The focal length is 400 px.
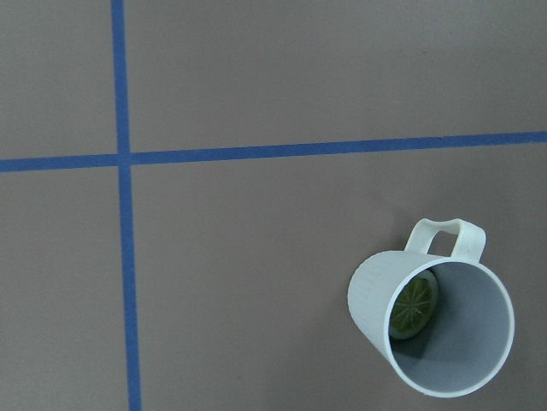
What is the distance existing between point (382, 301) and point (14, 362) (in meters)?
0.28

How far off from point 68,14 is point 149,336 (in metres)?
0.27

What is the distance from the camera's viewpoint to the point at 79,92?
31.6cm

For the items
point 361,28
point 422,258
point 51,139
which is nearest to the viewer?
point 422,258

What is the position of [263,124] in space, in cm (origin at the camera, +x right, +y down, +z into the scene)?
(-0.9, -6.8, 32.7)

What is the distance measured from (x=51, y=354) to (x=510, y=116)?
1.404 ft

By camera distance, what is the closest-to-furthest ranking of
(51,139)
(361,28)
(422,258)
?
(422,258) → (51,139) → (361,28)

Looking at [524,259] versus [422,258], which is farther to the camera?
[524,259]

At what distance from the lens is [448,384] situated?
247 mm

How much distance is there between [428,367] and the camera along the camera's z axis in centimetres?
27.4

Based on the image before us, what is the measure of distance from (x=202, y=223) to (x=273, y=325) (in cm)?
10.1

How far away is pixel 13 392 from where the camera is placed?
305 mm

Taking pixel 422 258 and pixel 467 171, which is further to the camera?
pixel 467 171

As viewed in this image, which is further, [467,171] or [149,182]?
[467,171]

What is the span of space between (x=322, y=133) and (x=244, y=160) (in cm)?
6.9

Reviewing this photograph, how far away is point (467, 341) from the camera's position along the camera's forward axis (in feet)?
0.91

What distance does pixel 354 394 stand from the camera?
0.33m

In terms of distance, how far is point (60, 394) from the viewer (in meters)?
0.31

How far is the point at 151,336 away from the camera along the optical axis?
0.32 m

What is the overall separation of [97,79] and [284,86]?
0.15m

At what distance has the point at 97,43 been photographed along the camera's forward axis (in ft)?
1.04

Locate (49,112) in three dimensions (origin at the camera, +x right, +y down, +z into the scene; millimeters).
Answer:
(-177, -75, 314)

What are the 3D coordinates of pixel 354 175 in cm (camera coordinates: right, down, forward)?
(6.7, -2.7, 33.3)
